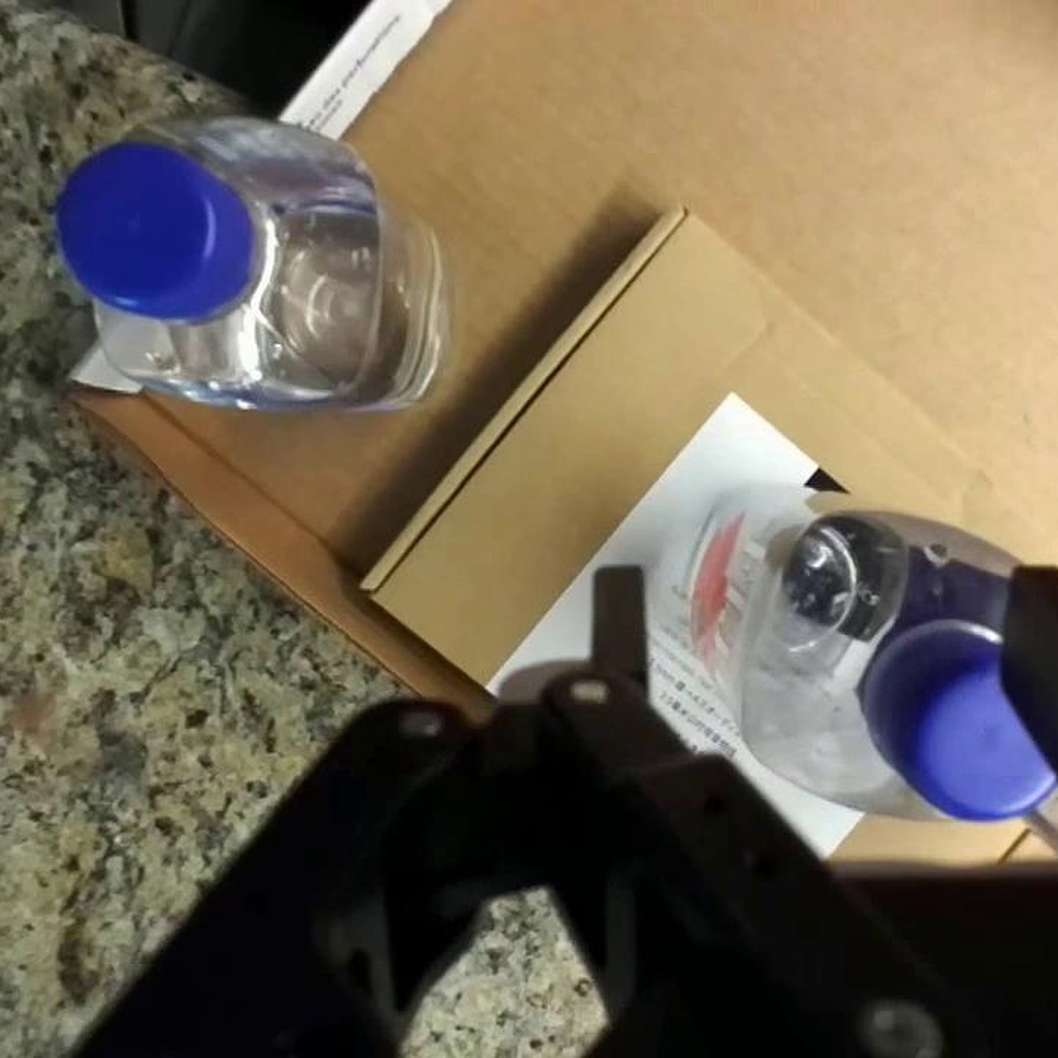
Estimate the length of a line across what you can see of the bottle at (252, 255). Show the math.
True size ~ 6.5 cm
Endpoints: (252, 118), (252, 407)
Size in the image = 407 - 118 = 289 px
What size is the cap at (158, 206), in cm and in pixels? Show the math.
True size ~ 3.0 cm
Endpoints: (142, 314), (168, 147)
Size in the image = sqrt((168 - 142)**2 + (314 - 147)**2) = 169 px
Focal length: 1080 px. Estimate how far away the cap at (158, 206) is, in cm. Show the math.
Depth = focal length * true size / size in the image = 1080 * 3.0 / 169 = 19.2 cm
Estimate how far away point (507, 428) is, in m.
0.36
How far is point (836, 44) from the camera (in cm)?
37.0
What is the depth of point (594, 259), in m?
0.37
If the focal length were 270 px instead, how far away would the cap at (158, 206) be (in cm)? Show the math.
Depth = focal length * true size / size in the image = 270 * 3.0 / 169 = 4.8 cm
